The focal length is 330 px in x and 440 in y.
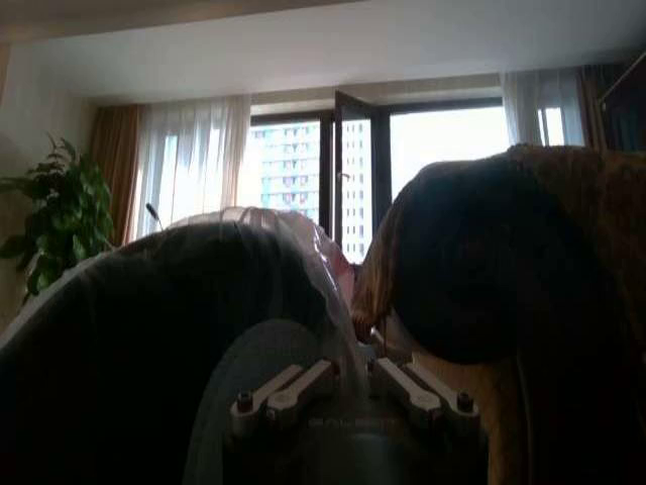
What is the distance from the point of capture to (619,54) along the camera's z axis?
2.76 meters

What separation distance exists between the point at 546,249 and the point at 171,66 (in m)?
3.23

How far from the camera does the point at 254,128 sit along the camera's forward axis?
362.3cm

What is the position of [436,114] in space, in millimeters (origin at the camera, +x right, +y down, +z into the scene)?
(1136, -1037, 3365)

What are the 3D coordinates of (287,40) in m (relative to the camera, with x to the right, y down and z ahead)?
(-0.312, -1.252, 2.623)

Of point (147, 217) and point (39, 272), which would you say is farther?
point (147, 217)

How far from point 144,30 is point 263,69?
37.39 inches

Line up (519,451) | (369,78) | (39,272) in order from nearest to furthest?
1. (519,451)
2. (39,272)
3. (369,78)

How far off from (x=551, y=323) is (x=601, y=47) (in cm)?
328.5

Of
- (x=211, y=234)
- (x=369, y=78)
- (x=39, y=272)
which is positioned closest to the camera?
(x=211, y=234)

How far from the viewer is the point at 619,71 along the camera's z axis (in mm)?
2775

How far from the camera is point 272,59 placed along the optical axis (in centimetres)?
282.7

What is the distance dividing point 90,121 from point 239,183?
1667 millimetres

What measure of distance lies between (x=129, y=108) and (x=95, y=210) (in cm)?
116.8

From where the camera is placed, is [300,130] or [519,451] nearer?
[519,451]

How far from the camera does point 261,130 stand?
360.7 cm

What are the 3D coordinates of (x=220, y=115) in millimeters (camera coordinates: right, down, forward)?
(-1106, -1049, 3433)

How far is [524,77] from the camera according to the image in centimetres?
301.1

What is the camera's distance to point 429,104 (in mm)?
3368

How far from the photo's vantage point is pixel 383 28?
2.51m

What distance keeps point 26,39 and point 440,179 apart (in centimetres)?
357.5

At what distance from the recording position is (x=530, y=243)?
1.401ft
